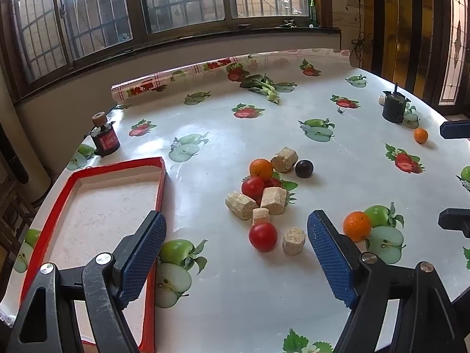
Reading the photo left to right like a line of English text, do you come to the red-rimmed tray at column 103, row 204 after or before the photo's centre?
Before

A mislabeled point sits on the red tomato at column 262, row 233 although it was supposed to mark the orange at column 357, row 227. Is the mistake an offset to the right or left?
Left

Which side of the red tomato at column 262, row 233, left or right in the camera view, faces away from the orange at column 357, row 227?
Left

